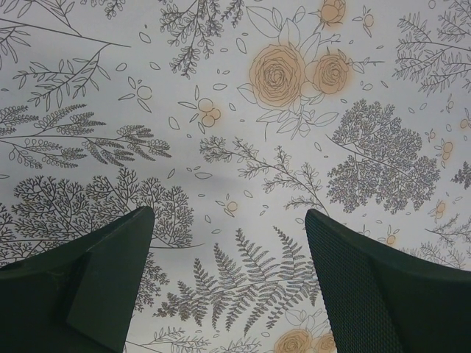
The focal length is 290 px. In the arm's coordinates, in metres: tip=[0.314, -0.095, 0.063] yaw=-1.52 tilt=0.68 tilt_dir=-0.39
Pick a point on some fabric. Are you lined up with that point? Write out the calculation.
Fabric: at (231, 115)
Where the gripper would land if lowered vertically: (204, 187)
Gap right in the image ≈ 0.018 m
Gap up in the image ≈ 0.047 m
Image right, in the arm's axes = (cos(yaw), sin(yaw)) = (cos(-1.52), sin(-1.52)) = (0.051, -0.999)
Image up, in the arm's axes = (-sin(yaw), cos(yaw)) = (0.999, 0.051)
Move = gap right × image right + gap up × image up = 0.018 × (0.051, -0.999) + 0.047 × (0.999, 0.051) = (0.048, -0.016) m
New position = tip + move = (0.314, -0.095) + (0.048, -0.016) = (0.362, -0.111) m
Length of the move = √(0.048² + (-0.016)²) = 0.051 m
Lined up (within 0.02 m)? 0.051 ≥ 0.02, so no
